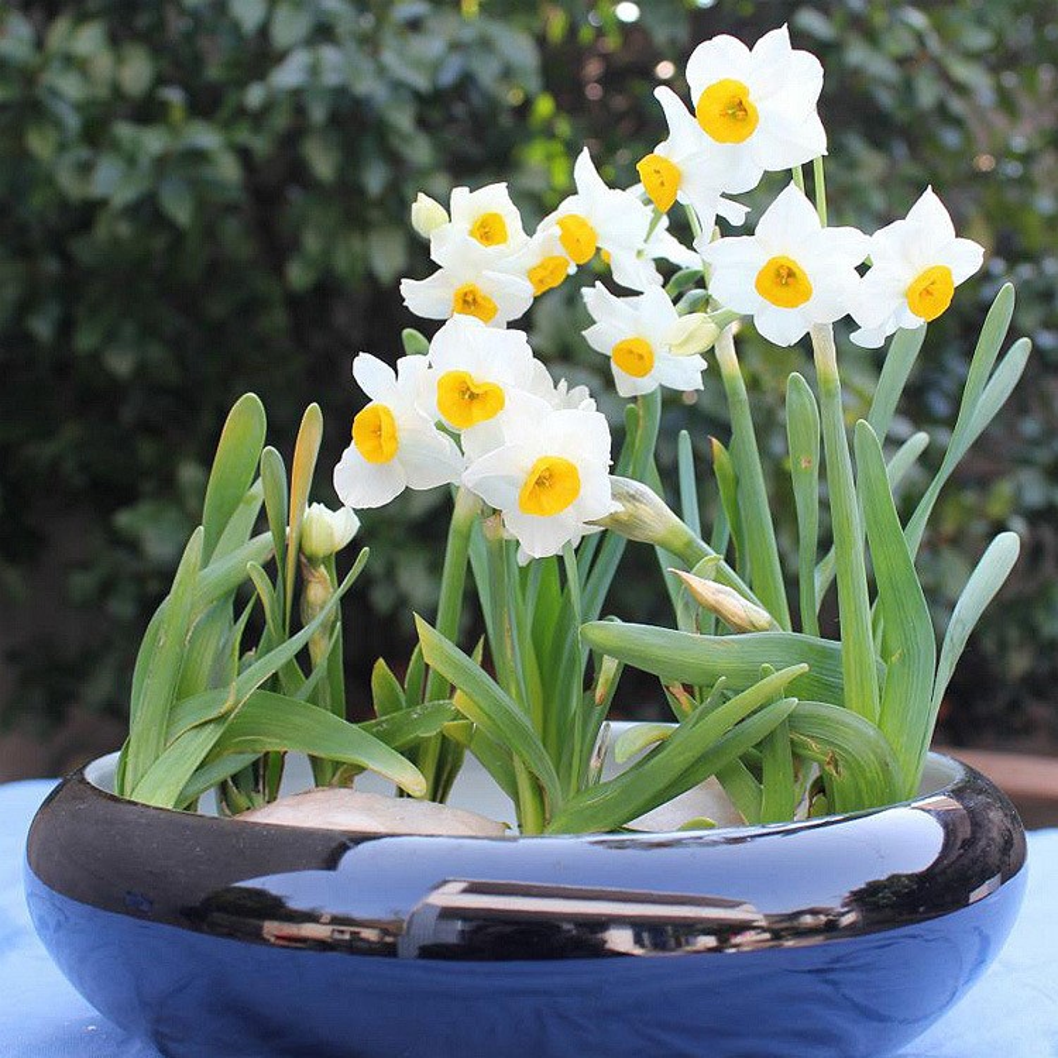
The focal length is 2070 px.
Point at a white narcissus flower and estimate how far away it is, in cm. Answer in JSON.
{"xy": [787, 270], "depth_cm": 52.5}
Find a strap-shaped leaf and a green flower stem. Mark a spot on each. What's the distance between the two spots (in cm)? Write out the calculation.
Strap-shaped leaf: at (897, 614), depth ≈ 54.3 cm
Green flower stem: at (845, 536), depth ≈ 54.1 cm
Gap in the image plane ≈ 2.5 cm
Depth gap = 54.3 − 54.1 = 0.2 cm
Distance = √(gap in the image plane² + depth gap²) = √(2.5² + 0.2²) = 2.5 cm
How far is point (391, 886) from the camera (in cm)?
45.3
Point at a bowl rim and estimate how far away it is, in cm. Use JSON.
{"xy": [931, 792], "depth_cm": 53.9}
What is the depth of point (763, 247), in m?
0.527
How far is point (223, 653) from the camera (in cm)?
59.1
